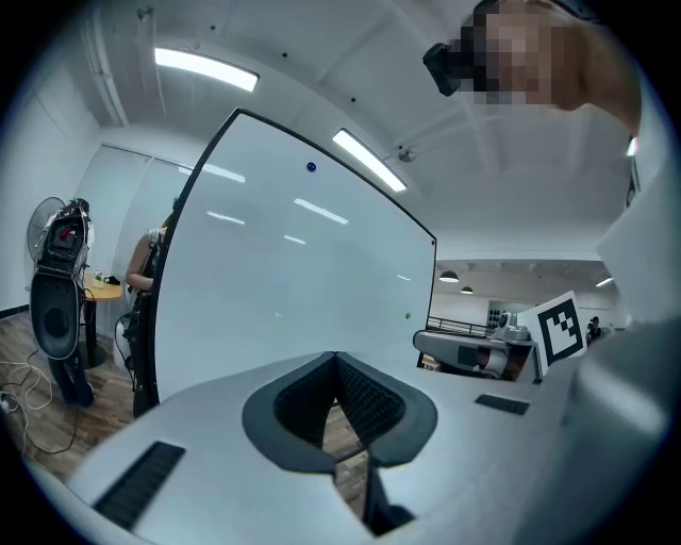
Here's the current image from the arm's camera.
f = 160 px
Compute the depth of the spot at <363, 376> in camera coordinates. [inches] A rough figure will do. -> 3 inches
Along the viewing direction, how far away is the spot at <379, 270>? [inches] A rough figure will do. -> 26 inches
Say the depth of the spot at <422, 287>. [inches] A rough figure will do. -> 35 inches
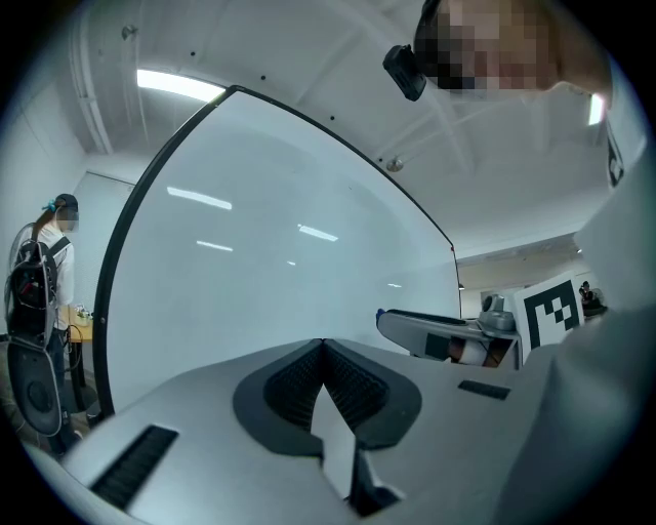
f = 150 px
Compute the depth of the spot at <336, 298> in camera coordinates. [inches] A rough figure will do. -> 9 inches
Along the viewing direction, how far away is the spot at <351, 403>? [inches] A rough figure will do. -> 3 inches
Say the depth of the spot at <253, 156>. [inches] A rough figure will do. -> 8 inches
